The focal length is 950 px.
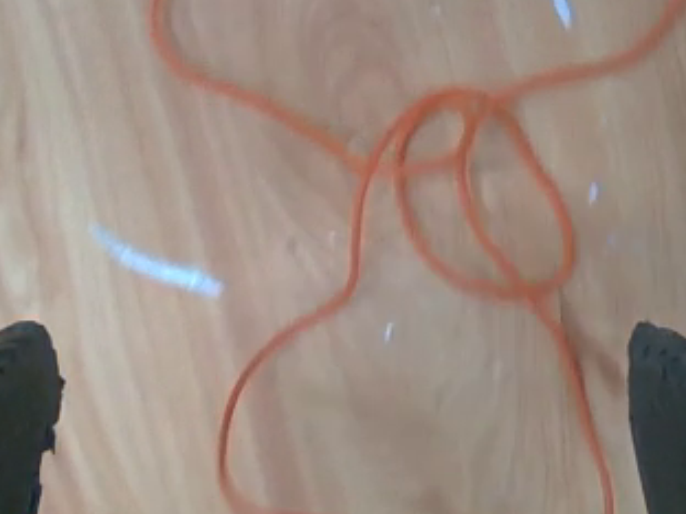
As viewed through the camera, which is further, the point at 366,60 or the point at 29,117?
the point at 29,117

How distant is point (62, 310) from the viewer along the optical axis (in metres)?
0.23

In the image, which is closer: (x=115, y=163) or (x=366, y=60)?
(x=366, y=60)

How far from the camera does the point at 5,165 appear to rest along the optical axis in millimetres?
222

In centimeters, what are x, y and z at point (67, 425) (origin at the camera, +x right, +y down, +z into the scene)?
(-6.9, 4.2, 24.0)

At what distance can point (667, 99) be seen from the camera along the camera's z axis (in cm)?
18.1

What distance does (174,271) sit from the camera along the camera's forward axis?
21.9cm

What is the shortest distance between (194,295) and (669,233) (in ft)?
0.35

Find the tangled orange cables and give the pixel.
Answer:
(436,124)

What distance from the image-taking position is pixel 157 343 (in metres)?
0.23

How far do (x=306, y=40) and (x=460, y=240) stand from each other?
0.05 meters

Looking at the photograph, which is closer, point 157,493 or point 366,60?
point 366,60

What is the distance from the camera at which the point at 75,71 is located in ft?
0.69

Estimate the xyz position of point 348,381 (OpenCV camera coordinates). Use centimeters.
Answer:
(0.1, 2.8, 21.7)

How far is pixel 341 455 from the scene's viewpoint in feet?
0.73

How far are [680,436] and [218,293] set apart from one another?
12.3cm

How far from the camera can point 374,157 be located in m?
0.20

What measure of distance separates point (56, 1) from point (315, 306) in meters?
0.09
